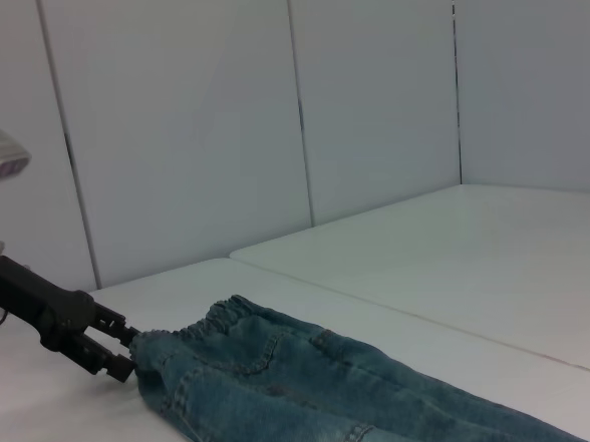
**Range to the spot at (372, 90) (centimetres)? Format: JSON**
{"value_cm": 111.4}

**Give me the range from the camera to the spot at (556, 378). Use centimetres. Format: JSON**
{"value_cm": 48.5}

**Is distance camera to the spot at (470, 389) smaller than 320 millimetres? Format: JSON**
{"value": false}

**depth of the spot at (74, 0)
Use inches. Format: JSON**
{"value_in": 31.9}

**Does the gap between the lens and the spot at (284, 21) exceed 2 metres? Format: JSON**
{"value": false}

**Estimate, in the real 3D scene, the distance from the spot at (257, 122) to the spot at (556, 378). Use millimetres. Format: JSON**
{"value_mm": 637}

